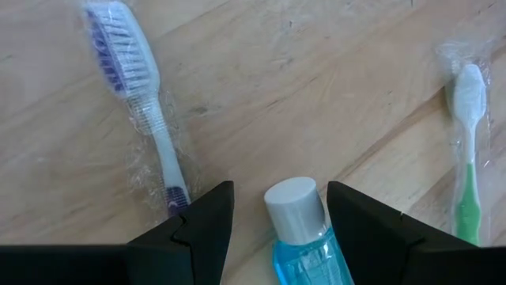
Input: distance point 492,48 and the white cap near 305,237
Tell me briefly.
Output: Just about 148mm.
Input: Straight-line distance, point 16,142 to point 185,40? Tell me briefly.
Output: Looks like 63mm.
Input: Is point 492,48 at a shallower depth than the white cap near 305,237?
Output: no
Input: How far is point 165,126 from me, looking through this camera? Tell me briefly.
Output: 87mm.
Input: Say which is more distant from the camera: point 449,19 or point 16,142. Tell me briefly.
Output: Farther: point 449,19
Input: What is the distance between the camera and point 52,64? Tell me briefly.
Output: Depth: 80mm.
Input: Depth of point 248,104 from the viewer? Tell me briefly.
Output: Approximately 101mm.
